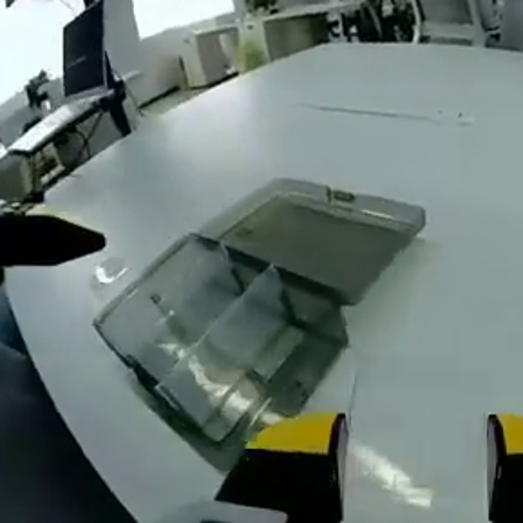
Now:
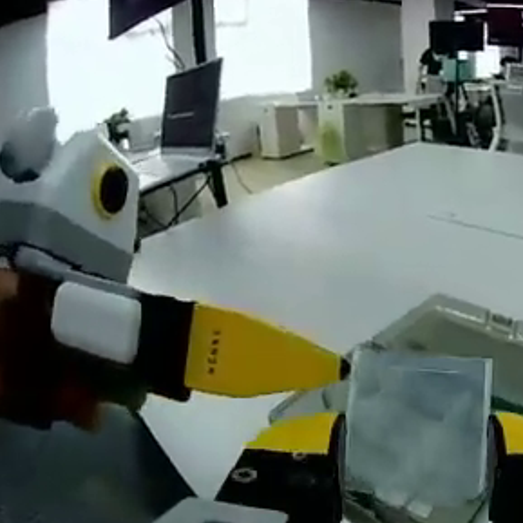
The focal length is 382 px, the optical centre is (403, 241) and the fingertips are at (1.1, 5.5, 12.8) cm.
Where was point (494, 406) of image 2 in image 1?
[299, 286]
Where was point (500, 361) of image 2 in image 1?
[332, 239]
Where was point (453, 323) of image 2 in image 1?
[297, 206]
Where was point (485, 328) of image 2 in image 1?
[328, 207]
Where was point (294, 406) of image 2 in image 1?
[122, 306]
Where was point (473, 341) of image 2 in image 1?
[310, 221]
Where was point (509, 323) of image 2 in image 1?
[350, 198]
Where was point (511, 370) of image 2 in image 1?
[343, 247]
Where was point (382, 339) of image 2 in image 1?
[214, 230]
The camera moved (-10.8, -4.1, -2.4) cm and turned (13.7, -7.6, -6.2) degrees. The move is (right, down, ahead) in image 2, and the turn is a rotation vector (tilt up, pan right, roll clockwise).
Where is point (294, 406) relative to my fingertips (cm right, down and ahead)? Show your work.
Match in image 1: (122, 306)
Lens distortion: too large to triangulate
Depth by eye ≈ 26.6 cm
Right of the camera ≈ -8.5 cm
Down from the camera ≈ 12.7 cm
From the fingertips = (right, down, depth) - fingertips = (-8.5, 12.7, 26.6) - (1.1, 5.5, 12.8) = (-9.6, 7.2, 13.8) cm
If I closed now, would that point be between the fingertips? no
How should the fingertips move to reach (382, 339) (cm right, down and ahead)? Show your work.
Match in image 1: (214, 230)
Lens distortion: too large to triangulate
Depth by eye ≈ 34.6 cm
Right of the camera ≈ -1.9 cm
Down from the camera ≈ 9.1 cm
From the fingertips = (right, down, depth) - fingertips = (-1.9, 9.1, 34.6) - (1.1, 5.5, 12.8) = (-3.0, 3.6, 21.8) cm
If I closed now, would that point be between the fingertips? no
